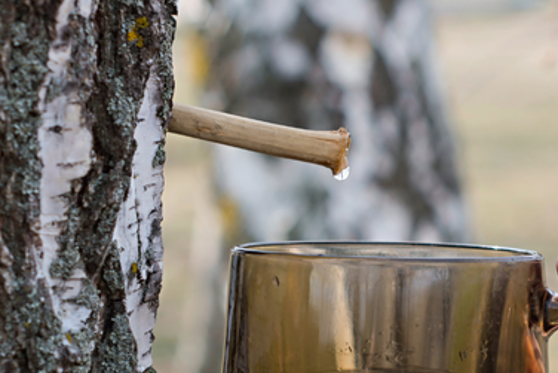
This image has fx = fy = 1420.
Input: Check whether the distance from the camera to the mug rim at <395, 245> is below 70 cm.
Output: yes
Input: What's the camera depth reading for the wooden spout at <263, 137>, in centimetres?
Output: 33.1
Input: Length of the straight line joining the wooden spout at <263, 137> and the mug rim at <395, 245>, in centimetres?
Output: 6.2
